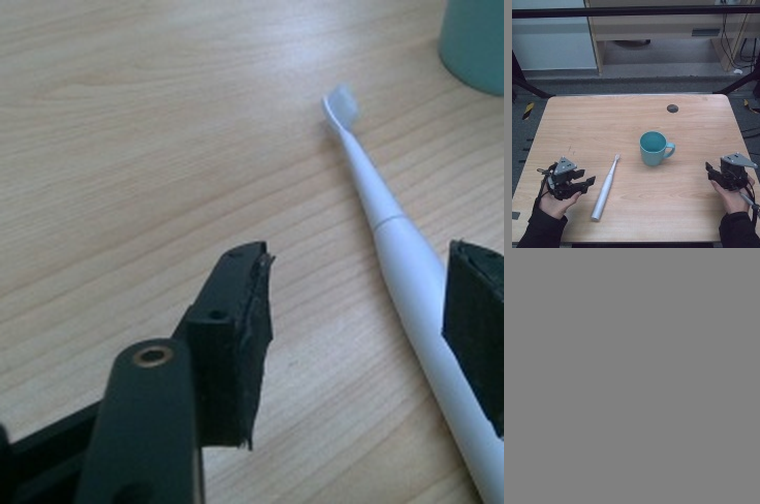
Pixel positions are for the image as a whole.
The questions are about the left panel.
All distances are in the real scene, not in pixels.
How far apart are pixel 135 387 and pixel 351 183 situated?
169mm

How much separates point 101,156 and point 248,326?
17.0 centimetres

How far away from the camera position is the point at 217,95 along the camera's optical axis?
247 mm

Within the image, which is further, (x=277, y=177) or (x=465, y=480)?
(x=277, y=177)

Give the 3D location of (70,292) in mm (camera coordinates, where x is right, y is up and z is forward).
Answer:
(-70, -16, 189)

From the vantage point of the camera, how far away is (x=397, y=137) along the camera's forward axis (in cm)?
22.8

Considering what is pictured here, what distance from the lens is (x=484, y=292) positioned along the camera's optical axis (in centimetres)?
7.8

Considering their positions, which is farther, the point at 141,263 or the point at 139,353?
the point at 141,263

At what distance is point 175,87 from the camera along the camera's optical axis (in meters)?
0.25

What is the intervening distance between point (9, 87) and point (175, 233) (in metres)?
0.13

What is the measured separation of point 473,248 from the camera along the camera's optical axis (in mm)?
90

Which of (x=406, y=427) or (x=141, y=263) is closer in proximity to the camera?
(x=406, y=427)

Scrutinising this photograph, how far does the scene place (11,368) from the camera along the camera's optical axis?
6.87 inches

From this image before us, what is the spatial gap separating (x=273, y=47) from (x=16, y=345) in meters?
0.20

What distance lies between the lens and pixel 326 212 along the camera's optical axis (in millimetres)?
205

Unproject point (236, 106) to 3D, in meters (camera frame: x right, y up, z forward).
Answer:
(-0.007, 0.077, 0.242)

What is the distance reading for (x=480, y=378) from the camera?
8.0 centimetres
